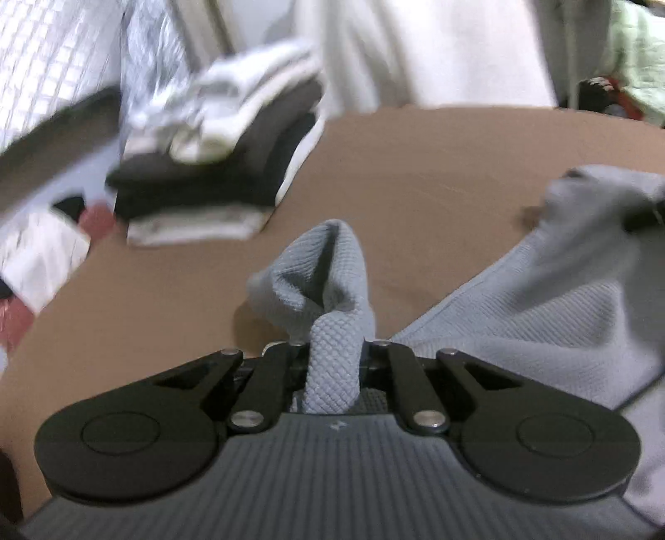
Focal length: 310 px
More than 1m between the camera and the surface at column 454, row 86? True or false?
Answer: false
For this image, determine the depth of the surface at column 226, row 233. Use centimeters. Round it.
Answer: Roughly 41cm.
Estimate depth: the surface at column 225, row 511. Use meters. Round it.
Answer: Its depth is about 0.04m.
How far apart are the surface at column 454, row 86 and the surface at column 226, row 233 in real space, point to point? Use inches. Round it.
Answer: approx 30in
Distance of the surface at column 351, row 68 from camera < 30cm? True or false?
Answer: false
